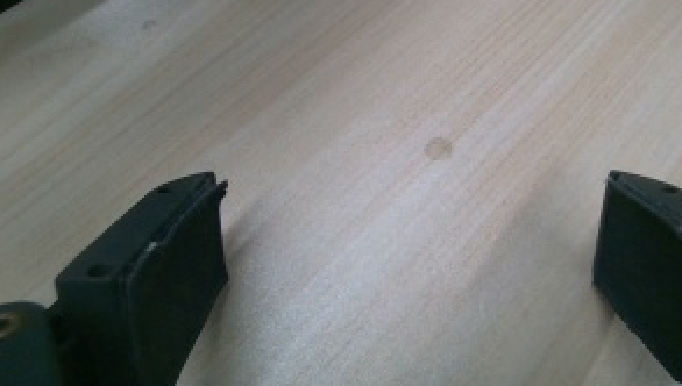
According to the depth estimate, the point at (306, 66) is 12.9 cm from the camera.
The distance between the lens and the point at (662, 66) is 12.5 cm.
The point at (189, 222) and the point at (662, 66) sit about 12.2 cm from each other.
